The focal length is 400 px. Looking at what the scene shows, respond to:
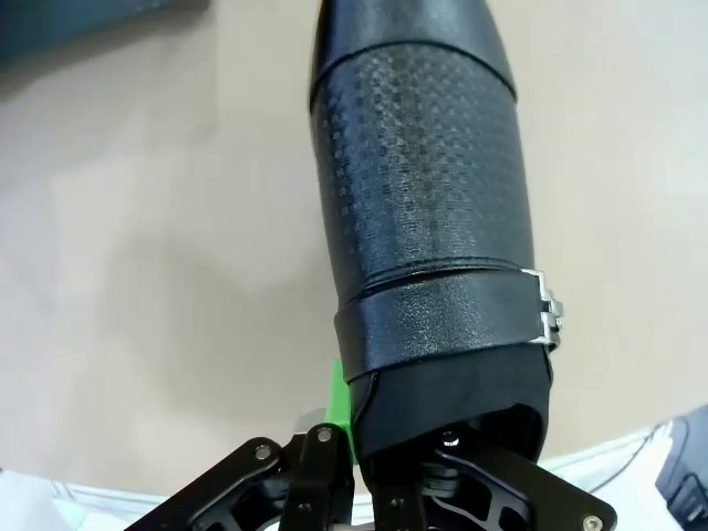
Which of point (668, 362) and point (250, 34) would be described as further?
point (668, 362)

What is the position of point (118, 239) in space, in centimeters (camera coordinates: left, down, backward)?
(15.1, -2.1, -22.7)

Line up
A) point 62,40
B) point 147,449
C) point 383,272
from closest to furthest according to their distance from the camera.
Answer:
point 383,272
point 62,40
point 147,449

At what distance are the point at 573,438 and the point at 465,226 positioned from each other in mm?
306

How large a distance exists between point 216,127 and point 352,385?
17.3 cm

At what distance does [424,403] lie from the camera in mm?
93

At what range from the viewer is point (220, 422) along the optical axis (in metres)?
0.271

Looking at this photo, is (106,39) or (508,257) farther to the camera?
(106,39)

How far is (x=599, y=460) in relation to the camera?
0.491 metres

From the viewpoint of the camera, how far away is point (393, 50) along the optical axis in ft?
0.334

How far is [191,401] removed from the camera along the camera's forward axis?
0.868 ft

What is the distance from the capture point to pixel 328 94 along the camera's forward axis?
11.2cm

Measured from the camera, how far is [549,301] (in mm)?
108

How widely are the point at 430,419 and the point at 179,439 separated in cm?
25.9

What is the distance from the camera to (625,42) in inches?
7.90

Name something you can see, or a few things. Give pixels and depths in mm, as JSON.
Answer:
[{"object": "shoe", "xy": [426, 210], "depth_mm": 100}]

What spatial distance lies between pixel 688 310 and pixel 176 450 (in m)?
0.455

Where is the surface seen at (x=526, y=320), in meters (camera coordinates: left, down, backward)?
(-0.045, 0.013, -0.098)
